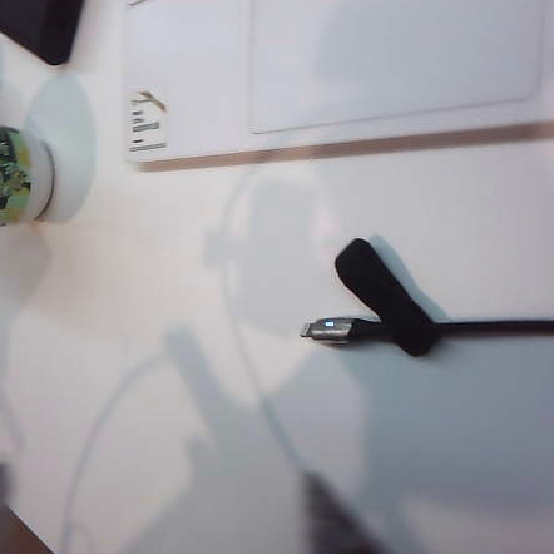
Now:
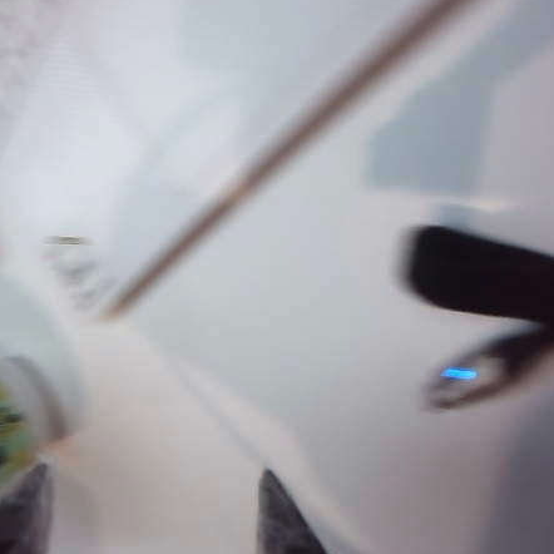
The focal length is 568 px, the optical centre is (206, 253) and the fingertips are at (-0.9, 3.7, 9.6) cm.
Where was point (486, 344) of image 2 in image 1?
[352, 318]
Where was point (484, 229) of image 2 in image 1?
[388, 258]
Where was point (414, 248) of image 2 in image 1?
[350, 246]
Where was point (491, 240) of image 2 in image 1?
[386, 265]
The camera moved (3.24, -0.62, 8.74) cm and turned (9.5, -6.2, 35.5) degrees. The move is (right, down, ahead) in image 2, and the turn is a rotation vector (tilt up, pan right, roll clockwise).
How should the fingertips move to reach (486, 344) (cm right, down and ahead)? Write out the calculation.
In image 1: (352, 318)
Lens distortion: small
Corrected for the turn = (352, 318) rotated by (-9.5, 6.2, -35.5) degrees = (460, 291)
Parallax in y = 291 - 344 = -53 px
Pixels from centre = 291 - 253 = 38 px
Depth = (focal length * move down - pixels from centre * move ahead) / parallax = (568 * (-0.62) - 38 * 8.74) / (-53) = (-352.16 - 332.12) / (-53) = -684.28 / (-53) = 12.9 cm
Right of the camera = (x - centre x) * depth / focal length = (486 - 206) * 12.9 / 568 = 6.4 cm
Down from the camera = (y - centre y) * depth / focal length = (344 - 253) * 12.9 / 568 = 2.1 cm
Offset = (right, down, depth) - fingertips = (6.4, 2.1, 12.9) - (-0.9, 3.7, 9.6) = (7.3, -1.6, 3.3) cm
Between the fingers? no
